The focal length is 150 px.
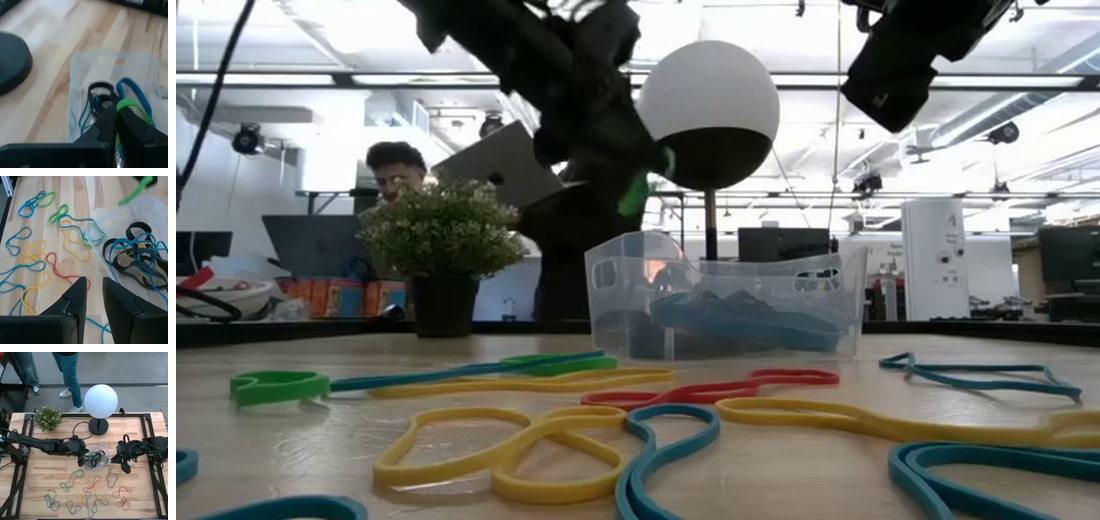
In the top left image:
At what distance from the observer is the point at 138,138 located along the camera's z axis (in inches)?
2.34

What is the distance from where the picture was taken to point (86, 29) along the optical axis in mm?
391

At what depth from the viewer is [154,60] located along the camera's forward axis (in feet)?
1.09

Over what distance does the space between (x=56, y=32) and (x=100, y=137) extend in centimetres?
36.2

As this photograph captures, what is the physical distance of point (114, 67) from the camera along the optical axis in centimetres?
32.3

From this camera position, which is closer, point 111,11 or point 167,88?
point 167,88

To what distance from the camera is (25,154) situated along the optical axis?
0.04m

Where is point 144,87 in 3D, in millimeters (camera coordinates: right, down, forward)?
(124, 6, 294)

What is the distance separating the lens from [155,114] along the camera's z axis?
260 mm

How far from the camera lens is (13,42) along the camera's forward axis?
0.33m

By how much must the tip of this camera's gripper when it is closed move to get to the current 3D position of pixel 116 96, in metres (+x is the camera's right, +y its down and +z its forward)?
(0.030, 0.001, 0.135)

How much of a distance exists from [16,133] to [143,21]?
0.41 metres

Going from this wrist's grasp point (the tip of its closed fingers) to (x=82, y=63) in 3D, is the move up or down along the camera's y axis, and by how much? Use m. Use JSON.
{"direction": "up", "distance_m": 0.064}

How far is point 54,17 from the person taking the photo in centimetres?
41.8

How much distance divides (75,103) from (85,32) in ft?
0.65

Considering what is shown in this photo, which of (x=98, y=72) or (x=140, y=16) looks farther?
(x=140, y=16)

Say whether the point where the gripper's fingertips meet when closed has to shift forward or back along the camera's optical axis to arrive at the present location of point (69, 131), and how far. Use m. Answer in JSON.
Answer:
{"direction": "forward", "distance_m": 0.142}

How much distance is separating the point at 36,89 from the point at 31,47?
113 mm

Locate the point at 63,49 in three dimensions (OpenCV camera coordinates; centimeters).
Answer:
(-4.5, -7.8, 35.2)

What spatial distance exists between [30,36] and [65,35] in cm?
7.9

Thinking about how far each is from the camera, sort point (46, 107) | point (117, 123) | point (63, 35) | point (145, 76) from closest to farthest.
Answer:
point (117, 123) < point (46, 107) < point (145, 76) < point (63, 35)

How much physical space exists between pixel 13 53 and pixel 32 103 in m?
0.11

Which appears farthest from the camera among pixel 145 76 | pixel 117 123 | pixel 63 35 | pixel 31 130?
pixel 63 35

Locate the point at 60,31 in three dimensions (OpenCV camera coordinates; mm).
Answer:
(-57, -130, 386)

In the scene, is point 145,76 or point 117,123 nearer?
point 117,123

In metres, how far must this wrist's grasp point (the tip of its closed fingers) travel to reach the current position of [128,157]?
0.04

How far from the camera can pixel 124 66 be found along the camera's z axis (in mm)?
323
